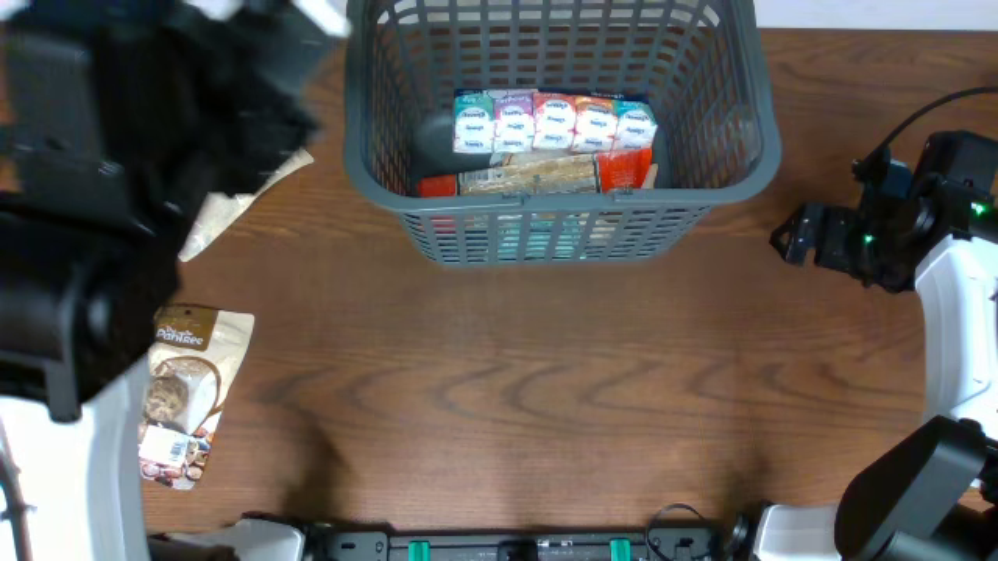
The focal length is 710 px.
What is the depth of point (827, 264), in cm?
72.9
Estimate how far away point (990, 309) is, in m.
0.492
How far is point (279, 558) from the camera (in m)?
0.635
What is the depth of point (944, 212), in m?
0.555
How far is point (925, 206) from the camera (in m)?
0.570
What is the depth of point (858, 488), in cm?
49.5
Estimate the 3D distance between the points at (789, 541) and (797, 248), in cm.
29.9
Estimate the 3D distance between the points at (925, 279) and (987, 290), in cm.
5.3
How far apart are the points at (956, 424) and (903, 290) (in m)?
0.373
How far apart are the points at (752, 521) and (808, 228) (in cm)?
30.8
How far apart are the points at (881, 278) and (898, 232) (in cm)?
15.7
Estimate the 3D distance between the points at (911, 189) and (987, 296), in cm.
18.3
